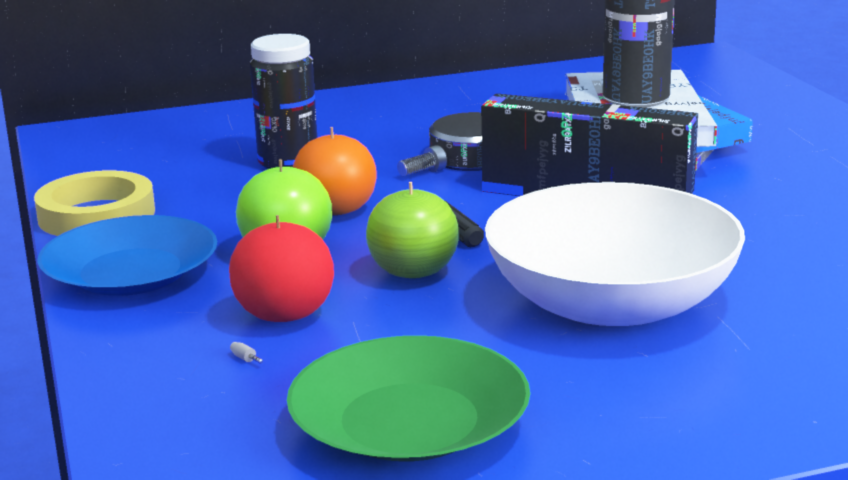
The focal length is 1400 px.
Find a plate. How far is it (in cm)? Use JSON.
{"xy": [127, 253], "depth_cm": 120.3}
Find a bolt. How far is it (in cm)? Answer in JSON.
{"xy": [424, 161], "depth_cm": 135.7}
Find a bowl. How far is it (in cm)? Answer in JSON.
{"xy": [614, 250], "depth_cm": 115.7}
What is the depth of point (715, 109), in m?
1.412
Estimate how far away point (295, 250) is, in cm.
104.8
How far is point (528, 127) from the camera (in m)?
1.277
